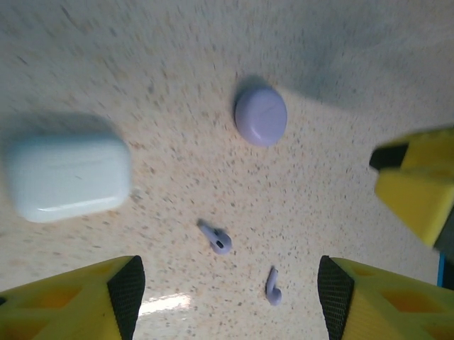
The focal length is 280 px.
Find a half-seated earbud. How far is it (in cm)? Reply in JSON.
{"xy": [273, 293], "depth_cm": 25.9}
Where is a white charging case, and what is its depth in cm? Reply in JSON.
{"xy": [62, 176], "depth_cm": 13.8}
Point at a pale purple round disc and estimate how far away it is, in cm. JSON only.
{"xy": [260, 110], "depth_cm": 21.7}
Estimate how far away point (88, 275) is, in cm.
7.3
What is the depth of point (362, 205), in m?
0.36
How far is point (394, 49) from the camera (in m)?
0.39
